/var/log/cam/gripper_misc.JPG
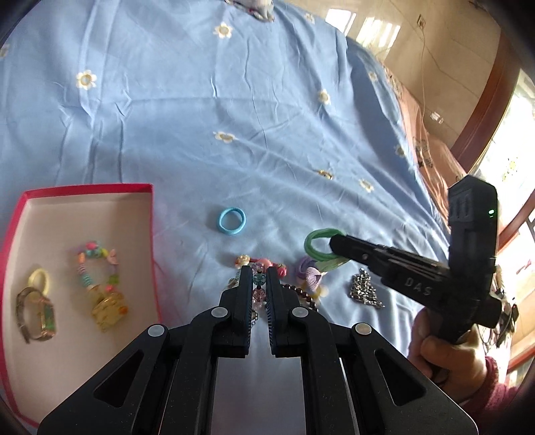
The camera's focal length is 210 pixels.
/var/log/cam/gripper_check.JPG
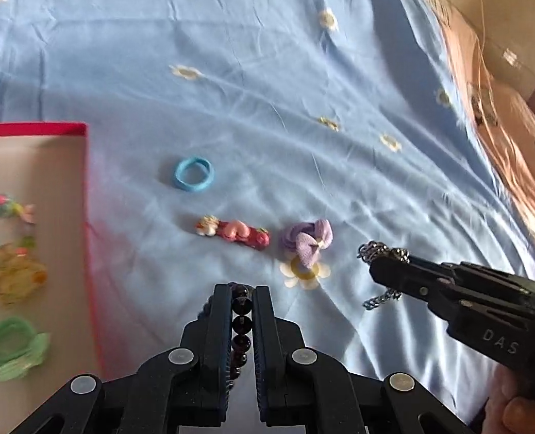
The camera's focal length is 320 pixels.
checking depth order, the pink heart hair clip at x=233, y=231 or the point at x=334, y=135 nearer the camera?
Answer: pink heart hair clip at x=233, y=231
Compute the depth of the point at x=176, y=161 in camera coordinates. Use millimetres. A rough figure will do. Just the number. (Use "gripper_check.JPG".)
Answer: 294
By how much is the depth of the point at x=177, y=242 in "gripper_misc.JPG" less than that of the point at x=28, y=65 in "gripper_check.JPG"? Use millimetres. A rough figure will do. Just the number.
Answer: 69
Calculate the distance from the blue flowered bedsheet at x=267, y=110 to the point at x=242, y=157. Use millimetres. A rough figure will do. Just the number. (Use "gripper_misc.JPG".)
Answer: 181
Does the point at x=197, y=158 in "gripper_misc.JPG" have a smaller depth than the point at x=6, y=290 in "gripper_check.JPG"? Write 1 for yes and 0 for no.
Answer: 0
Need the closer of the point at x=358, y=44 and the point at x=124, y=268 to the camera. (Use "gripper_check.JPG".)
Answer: point at x=124, y=268
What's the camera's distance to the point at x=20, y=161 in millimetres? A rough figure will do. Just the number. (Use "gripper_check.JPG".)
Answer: 215
